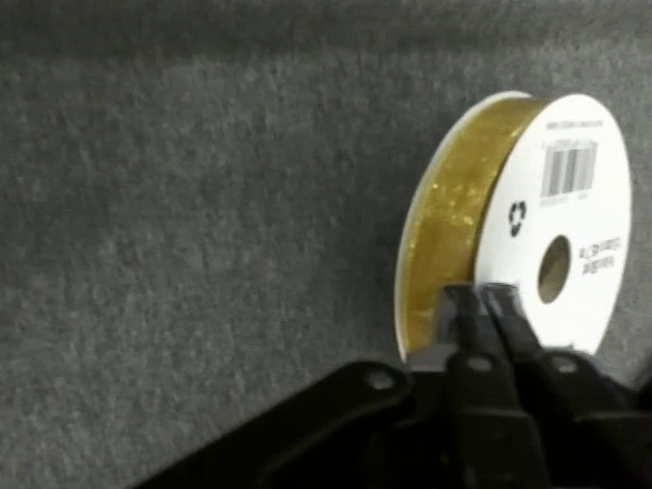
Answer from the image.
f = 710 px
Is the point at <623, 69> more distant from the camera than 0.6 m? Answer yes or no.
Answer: No
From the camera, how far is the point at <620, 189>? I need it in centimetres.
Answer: Roughly 21.1 cm.
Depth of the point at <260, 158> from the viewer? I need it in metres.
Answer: Approximately 0.202 m.
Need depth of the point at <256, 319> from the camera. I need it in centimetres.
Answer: Estimated at 20.9 cm.
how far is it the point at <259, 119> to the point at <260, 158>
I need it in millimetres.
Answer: Close to 11 mm.
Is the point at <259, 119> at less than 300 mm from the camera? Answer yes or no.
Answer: Yes
